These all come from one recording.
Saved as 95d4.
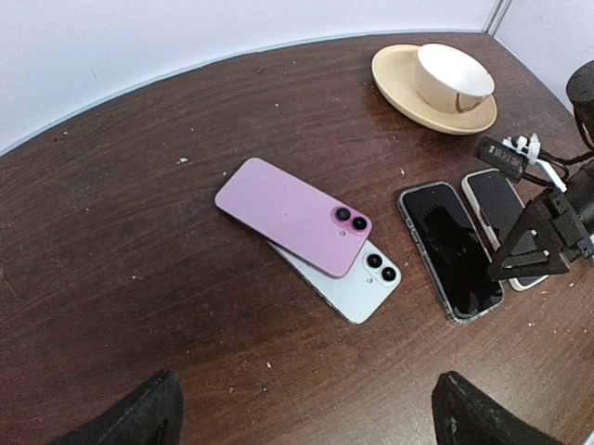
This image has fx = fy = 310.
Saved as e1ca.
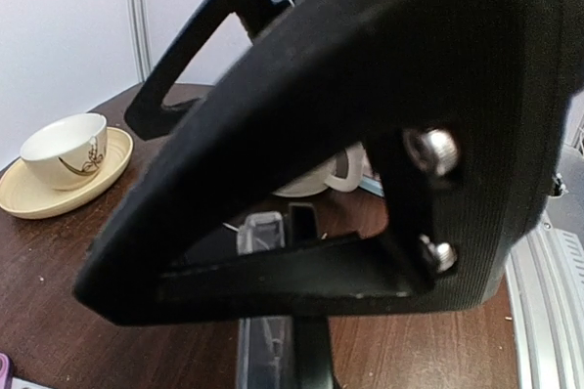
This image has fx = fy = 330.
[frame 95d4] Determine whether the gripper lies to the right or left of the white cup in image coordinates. Left
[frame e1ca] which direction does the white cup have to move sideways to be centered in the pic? Right
